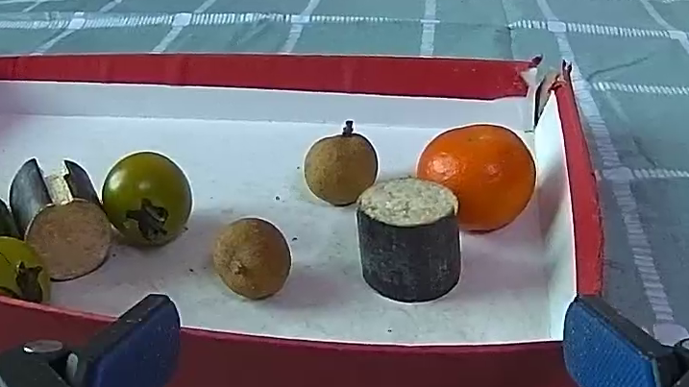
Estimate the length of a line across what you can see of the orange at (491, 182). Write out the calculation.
True size: about 4.2 cm
Edges: (447, 130), (519, 215)
Apparent size = sqrt((519 - 447)^2 + (215 - 130)^2) = 111 px
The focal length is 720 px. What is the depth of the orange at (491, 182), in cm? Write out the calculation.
Depth = focal length * true size / apparent size = 720 * 4.2 / 111 = 27.2 cm
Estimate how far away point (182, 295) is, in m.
0.237
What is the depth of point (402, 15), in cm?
52.3
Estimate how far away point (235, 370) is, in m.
0.180
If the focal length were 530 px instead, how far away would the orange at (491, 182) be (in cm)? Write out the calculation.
Depth = focal length * true size / apparent size = 530 * 4.2 / 111 = 20.1 cm
